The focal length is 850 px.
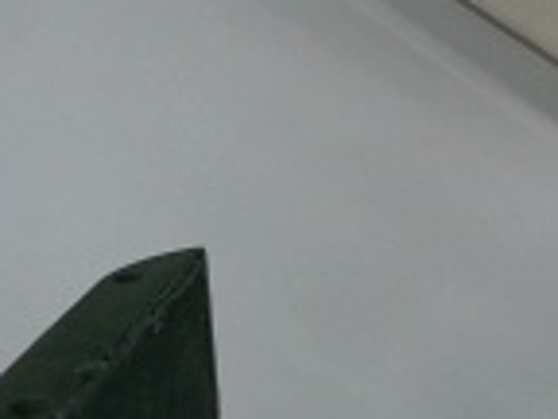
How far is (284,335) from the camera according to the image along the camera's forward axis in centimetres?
17.8

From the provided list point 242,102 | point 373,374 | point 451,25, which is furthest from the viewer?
point 451,25

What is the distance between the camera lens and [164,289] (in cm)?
9.0

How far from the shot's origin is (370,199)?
202 millimetres

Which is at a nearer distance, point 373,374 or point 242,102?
point 373,374

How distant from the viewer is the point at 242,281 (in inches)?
7.31

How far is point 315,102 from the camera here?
0.221m

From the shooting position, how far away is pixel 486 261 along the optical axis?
0.193m

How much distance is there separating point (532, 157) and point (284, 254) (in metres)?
0.074

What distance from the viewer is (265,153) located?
0.209 m

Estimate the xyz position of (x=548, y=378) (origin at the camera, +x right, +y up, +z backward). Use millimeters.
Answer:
(58, -37, -175)

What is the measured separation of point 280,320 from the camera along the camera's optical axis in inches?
7.09

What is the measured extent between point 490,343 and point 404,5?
114mm

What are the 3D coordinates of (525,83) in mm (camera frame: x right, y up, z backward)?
(70, 36, -234)

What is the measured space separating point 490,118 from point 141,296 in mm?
157

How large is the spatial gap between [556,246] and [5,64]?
140 mm

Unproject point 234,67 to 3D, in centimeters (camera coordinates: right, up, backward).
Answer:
(-1.0, 3.7, -22.7)

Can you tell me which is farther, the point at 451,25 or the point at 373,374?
the point at 451,25

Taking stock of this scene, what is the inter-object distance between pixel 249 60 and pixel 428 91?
48mm

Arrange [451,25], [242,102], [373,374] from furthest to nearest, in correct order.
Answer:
[451,25], [242,102], [373,374]

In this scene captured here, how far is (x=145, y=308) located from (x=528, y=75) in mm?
180

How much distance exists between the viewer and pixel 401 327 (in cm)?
18.1
